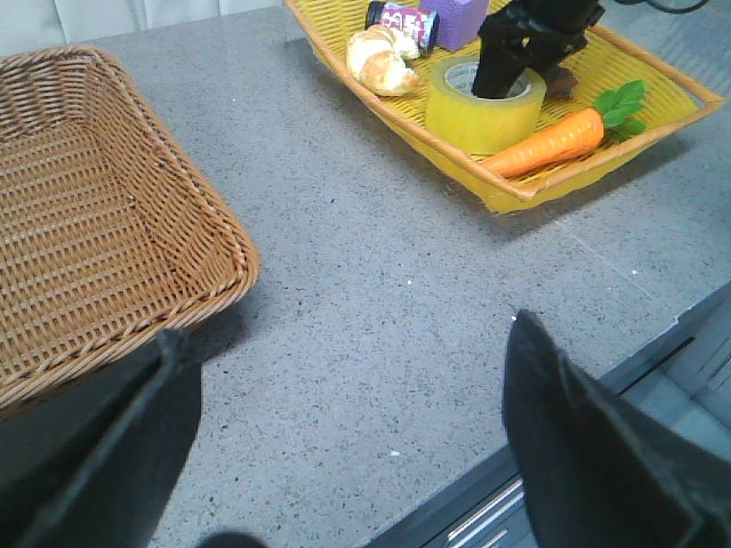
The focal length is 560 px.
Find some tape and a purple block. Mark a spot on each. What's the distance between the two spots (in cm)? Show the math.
Tape: at (481, 126), depth: about 50.9 cm
Purple block: at (452, 37), depth: about 65.9 cm
Difference across the image: about 13.7 cm
Depth difference = 65.9 - 50.9 = 15.0 cm
Distance = sqrt(difference across the image^2 + depth difference^2) = sqrt(13.7^2 + 15.0^2) = 20.3 cm
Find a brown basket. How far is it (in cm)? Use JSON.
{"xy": [122, 248], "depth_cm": 41.0}
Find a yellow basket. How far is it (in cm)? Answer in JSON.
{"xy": [676, 102], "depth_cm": 54.6}
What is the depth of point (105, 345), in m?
0.29
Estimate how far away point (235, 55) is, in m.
0.66
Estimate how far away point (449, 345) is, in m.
0.39
